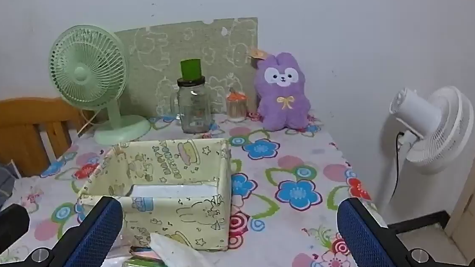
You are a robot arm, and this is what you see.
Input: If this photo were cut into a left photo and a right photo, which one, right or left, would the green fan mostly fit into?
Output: left
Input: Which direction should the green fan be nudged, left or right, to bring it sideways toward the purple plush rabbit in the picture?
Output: right
